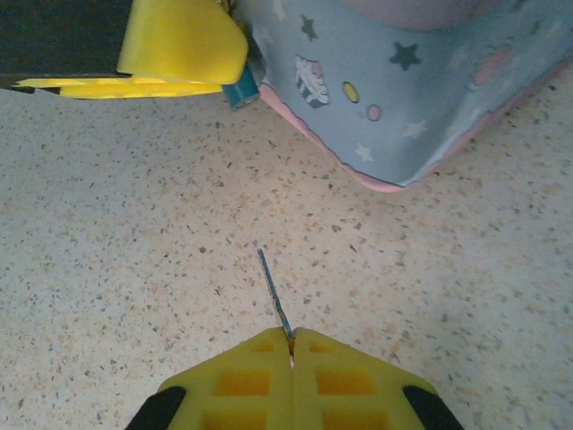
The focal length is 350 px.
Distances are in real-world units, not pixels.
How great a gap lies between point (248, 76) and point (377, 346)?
11.2 centimetres

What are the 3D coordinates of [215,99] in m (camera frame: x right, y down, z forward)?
(-0.044, -0.072, 0.212)

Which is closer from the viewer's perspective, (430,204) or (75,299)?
(430,204)

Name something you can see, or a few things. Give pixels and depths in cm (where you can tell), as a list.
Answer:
- key [271,287]: 16.2 cm
- worktop [116,233]: 20.8 cm
- printed tin [403,90]
- padlock [240,92]: 11.9 cm

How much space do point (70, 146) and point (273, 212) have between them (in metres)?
0.176

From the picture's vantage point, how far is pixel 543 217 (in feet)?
0.432

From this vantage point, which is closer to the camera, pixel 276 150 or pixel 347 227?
pixel 347 227

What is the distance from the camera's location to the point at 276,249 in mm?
167

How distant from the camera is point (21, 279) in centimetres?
22.7

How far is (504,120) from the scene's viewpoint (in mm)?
147

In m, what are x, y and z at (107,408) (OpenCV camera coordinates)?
(-0.090, 0.095, 0.174)

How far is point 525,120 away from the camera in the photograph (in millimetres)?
144

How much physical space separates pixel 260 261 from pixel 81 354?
115 millimetres

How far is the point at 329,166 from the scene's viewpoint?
17.1 centimetres

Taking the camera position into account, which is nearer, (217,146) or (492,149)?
(492,149)

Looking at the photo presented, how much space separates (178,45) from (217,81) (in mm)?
17

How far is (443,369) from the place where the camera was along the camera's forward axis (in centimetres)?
12.8

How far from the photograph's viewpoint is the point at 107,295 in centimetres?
19.6
